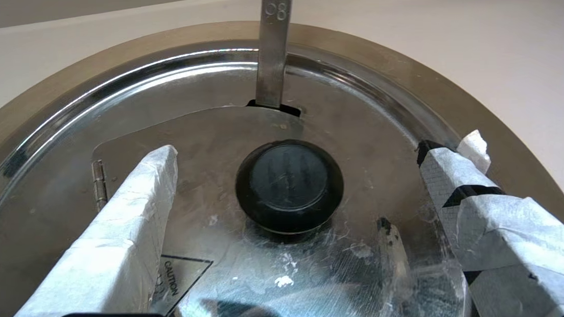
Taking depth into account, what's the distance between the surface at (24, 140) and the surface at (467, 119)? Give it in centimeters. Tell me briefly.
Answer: The distance of the surface at (24, 140) from the surface at (467, 119) is about 22.3cm.
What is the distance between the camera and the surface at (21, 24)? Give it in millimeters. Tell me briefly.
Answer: From where the picture was taken, the surface at (21, 24) is about 236mm away.
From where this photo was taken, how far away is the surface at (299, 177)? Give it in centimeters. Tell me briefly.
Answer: The z-distance from the camera to the surface at (299, 177) is 12.7cm.
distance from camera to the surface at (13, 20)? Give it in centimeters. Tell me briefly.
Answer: The surface at (13, 20) appears at a camera distance of 23.3cm.
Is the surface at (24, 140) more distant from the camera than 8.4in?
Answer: No
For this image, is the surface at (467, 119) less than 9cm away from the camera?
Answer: No
